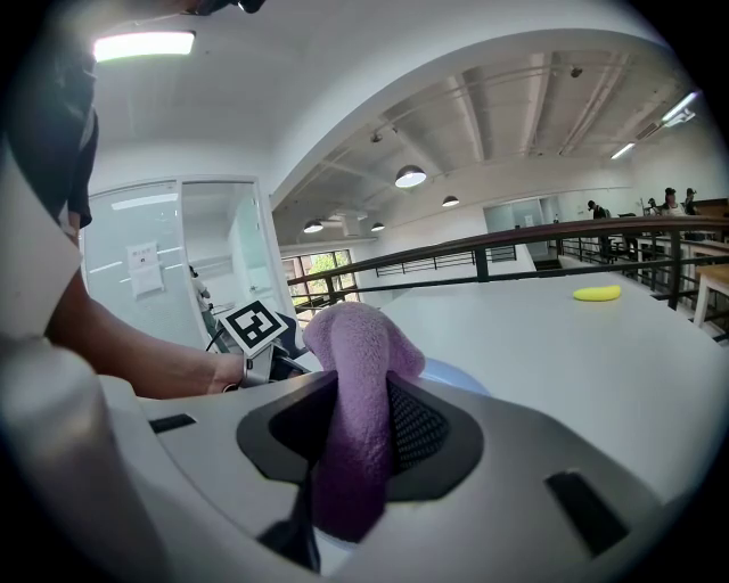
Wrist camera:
Operator: Say whether the cloth at column 355, row 366 sits closer to the lens than pixel column 260, row 177 does.
Robot: yes
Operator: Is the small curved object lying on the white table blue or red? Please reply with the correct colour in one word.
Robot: Yellow
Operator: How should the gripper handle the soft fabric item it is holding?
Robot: Grip firmly and lift slowly
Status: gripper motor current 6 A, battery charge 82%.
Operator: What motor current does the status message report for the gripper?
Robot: The reported gripper motor current is 6 A.
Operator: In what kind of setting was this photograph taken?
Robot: A bright indoor room with railings
